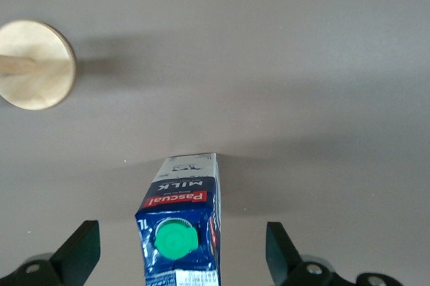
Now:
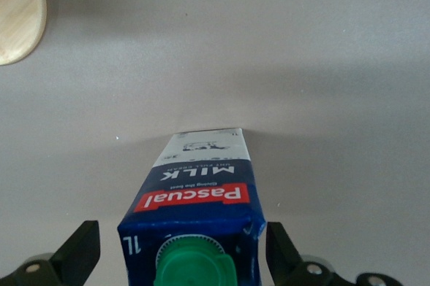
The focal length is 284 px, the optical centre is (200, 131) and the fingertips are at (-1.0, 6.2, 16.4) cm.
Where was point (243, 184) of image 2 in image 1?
[204, 191]
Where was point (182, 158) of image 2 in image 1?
[171, 176]
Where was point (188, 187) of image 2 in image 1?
[173, 194]
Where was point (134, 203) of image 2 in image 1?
[143, 203]
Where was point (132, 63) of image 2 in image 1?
[136, 107]
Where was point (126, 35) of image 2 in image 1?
[132, 88]
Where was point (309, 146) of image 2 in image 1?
[265, 165]
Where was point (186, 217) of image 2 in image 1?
[172, 209]
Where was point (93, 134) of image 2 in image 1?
[107, 158]
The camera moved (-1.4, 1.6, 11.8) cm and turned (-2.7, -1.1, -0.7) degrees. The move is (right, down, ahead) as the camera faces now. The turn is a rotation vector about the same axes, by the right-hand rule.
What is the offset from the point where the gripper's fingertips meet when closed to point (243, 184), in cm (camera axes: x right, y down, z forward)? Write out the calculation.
Same point in image 1: (204, 191)
Lens distortion: small
Without the rotation = (204, 191) rotated by (2.7, 1.1, 0.7) degrees = (209, 177)
Disparity in x = 209 - 243 = -34 px
Pixels from centre = 209 - 200 = 9 px
Depth = (focal length * move right - pixels from centre * move ahead) / disparity = (284 * (-1.4) - 9 * 11.8) / (-34) = (-397.6 - 106.2) / (-34) = -503.8 / (-34) = 14.8 cm
Right of the camera = (x - centre x) * depth / focal length = (243 - 200) * 14.8 / 284 = 2.2 cm
Down from the camera = (y - centre y) * depth / focal length = (184 - 131) * 14.8 / 284 = 2.8 cm
From the fingertips = (right, down, depth) - fingertips = (2.2, 2.8, 14.8) - (-1.0, 6.2, 16.4) = (3.2, -3.4, -1.6) cm
Between the fingers? no
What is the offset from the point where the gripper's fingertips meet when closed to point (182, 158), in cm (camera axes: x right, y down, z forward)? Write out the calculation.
Same point in image 1: (171, 176)
Lens distortion: small
Without the rotation = (171, 176) rotated by (2.7, 1.1, 0.7) degrees = (176, 162)
Disparity in x = 176 - 182 = -6 px, too small to triangulate
Depth by eye ≈ 21.5 cm
Right of the camera = (x - centre x) * depth / focal length = (182 - 200) * 21.5 / 284 = -1.4 cm
Down from the camera = (y - centre y) * depth / focal length = (158 - 131) * 21.5 / 284 = 2.0 cm
From the fingertips = (right, down, depth) - fingertips = (-1.4, 2.0, 21.5) - (-1.0, 6.2, 16.4) = (-0.4, -4.2, 5.1) cm
Between the fingers? no
